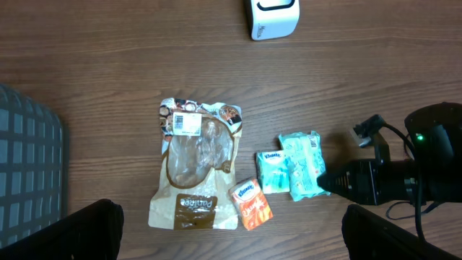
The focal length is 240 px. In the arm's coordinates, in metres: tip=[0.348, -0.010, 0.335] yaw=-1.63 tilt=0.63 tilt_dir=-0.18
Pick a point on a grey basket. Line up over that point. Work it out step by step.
Grey basket: pixel (24, 166)
Spot straight below the gripper: (214, 179)
Error right in the picture ≈ -0.238 m
Error up in the picture ≈ 0.018 m
Picture right, in the arm's axes = (cos(yaw), sin(yaw)) = (cos(-1.63), sin(-1.63)) = (-0.059, -0.998)
Picture up, in the arm's axes = (-sin(yaw), cos(yaw)) = (0.998, -0.059)
Move = error right × picture right + error up × picture up = -0.238 × (-0.059, -0.998) + 0.018 × (0.998, -0.059) = (0.032, 0.236) m
Goal = tip + move = (0.348, -0.010) + (0.032, 0.236) = (0.380, 0.226) m
Length of the move = √(0.032² + 0.236²) = 0.238 m
Lined up before the move (within 0.02 m)? 0.238 ≥ 0.02, so no
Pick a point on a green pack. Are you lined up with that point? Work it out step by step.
Green pack: pixel (304, 162)
Spot straight below the gripper: (214, 179)
Error right in the picture ≈ 0.163 m
Error up in the picture ≈ 0.032 m
Picture right, in the arm's axes = (cos(yaw), sin(yaw)) = (cos(-1.63), sin(-1.63)) = (-0.059, -0.998)
Picture up, in the arm's axes = (-sin(yaw), cos(yaw)) = (0.998, -0.059)
Move = error right × picture right + error up × picture up = 0.163 × (-0.059, -0.998) + 0.032 × (0.998, -0.059) = (0.022, -0.165) m
Goal = tip + move = (0.348, -0.010) + (0.022, -0.165) = (0.370, -0.175) m
Length of the move = √(0.022² + (-0.165)²) = 0.166 m
Lined up (within 0.02 m)? 0.166 ≥ 0.02, so no
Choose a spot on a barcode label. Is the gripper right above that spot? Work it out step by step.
Barcode label: pixel (186, 123)
Spot straight below the gripper: (214, 179)
Error right in the picture ≈ -0.051 m
Error up in the picture ≈ 0.096 m
Picture right, in the arm's axes = (cos(yaw), sin(yaw)) = (cos(-1.63), sin(-1.63)) = (-0.059, -0.998)
Picture up, in the arm's axes = (-sin(yaw), cos(yaw)) = (0.998, -0.059)
Move = error right × picture right + error up × picture up = -0.051 × (-0.059, -0.998) + 0.096 × (0.998, -0.059) = (0.099, 0.045) m
Goal = tip + move = (0.348, -0.010) + (0.099, 0.045) = (0.447, 0.035) m
Length of the move = √(0.099² + 0.045²) = 0.109 m
Lined up (within 0.02 m)? 0.109 ≥ 0.02, so no
